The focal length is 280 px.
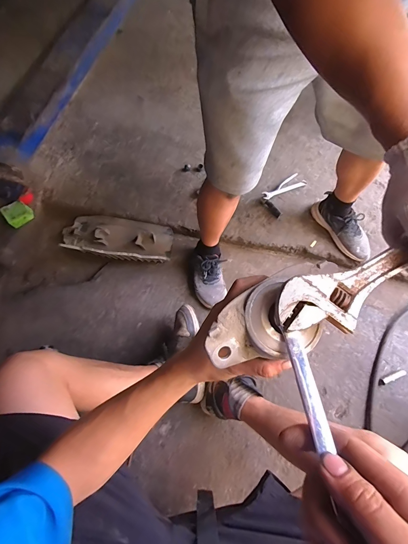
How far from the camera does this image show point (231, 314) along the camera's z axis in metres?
0.25

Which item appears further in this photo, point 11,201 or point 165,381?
point 11,201

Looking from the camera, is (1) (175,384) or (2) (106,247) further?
(2) (106,247)

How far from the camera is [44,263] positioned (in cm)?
113.1

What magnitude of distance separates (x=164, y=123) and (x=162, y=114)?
0.04 metres

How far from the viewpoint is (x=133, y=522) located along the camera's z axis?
0.45 meters

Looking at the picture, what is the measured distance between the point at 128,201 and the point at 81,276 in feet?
1.16

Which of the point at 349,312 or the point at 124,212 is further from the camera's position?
the point at 124,212

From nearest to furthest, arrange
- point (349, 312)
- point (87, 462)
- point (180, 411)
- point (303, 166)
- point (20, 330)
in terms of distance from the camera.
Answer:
point (349, 312), point (87, 462), point (180, 411), point (20, 330), point (303, 166)

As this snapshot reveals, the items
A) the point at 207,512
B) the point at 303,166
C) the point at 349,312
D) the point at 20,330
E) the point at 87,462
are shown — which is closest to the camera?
the point at 349,312

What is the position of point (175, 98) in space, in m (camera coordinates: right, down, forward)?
(-0.113, -0.701, 1.150)

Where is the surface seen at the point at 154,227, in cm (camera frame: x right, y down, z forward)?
(-19.7, -17.6, 112.1)

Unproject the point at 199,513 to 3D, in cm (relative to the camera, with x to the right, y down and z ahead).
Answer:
(-0.8, 42.2, 49.7)

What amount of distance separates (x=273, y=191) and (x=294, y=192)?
0.385 feet

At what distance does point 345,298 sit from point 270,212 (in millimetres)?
940

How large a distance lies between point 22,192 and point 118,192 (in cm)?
34.8

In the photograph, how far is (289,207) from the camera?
1159 millimetres

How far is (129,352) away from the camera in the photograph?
0.93 meters

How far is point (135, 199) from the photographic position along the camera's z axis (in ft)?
3.84

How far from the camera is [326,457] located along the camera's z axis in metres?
0.20

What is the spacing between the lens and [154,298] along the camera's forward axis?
1.00 metres

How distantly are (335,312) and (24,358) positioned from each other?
0.53 m

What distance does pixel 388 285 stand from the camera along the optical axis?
3.544 ft
